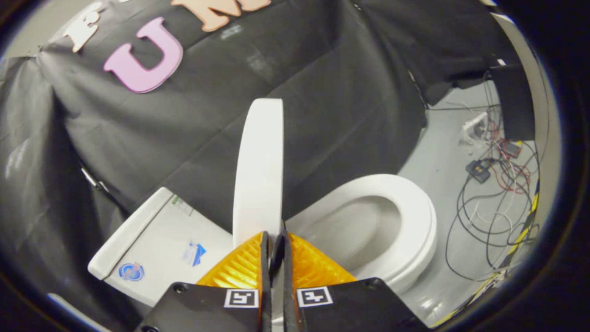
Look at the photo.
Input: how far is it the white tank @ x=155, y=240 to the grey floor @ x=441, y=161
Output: 92.2 centimetres
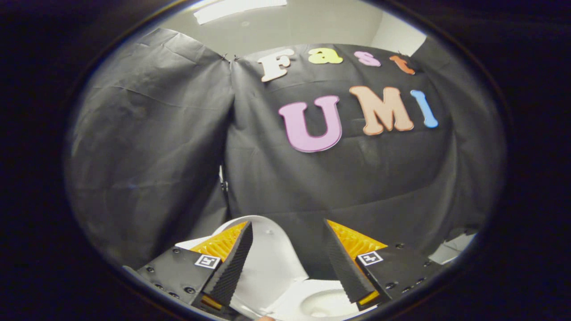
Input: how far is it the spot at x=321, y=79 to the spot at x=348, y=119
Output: 30.9 centimetres
